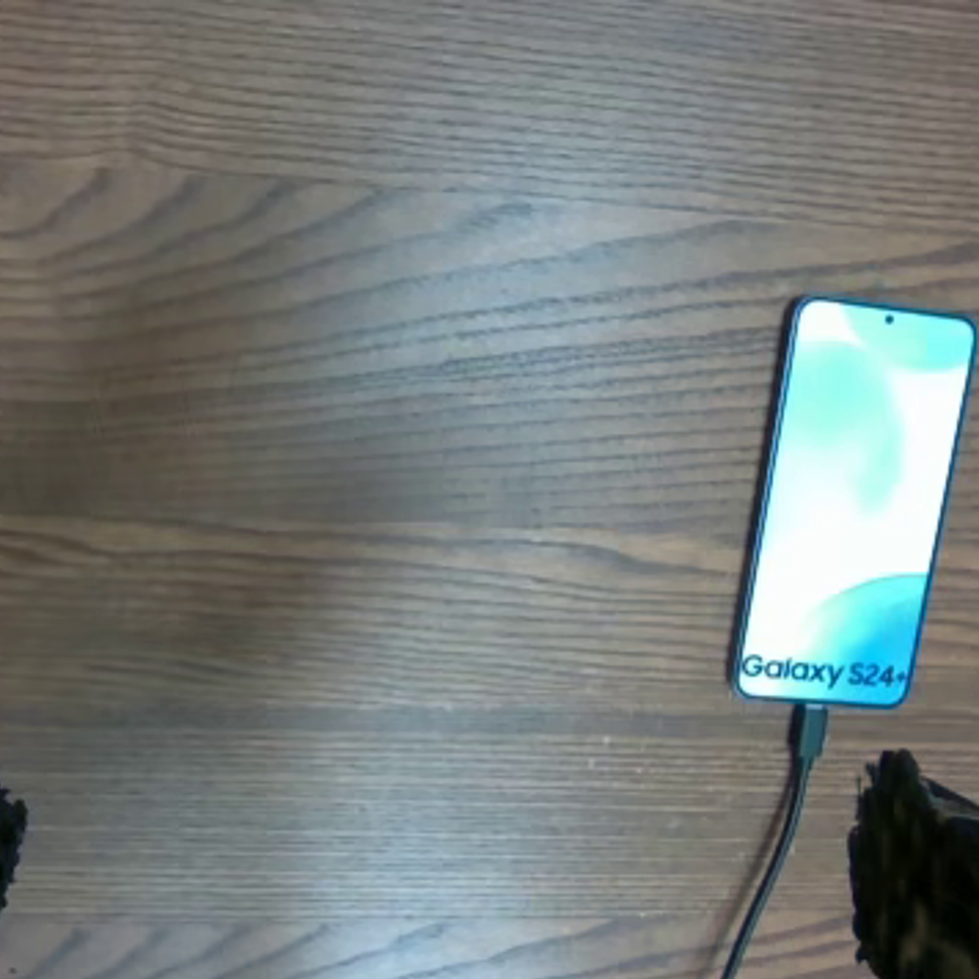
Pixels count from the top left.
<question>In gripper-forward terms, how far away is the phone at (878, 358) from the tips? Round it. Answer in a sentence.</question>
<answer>The approach-axis offset between the TCP and the phone at (878, 358) is 25 cm.</answer>
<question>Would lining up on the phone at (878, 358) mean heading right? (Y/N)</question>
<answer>Y</answer>
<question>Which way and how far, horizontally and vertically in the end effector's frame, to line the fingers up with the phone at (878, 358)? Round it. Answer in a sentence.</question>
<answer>To line the gripper up with the phone at (878, 358) in its own frame, it should move 16 cm right and 3 cm down.</answer>
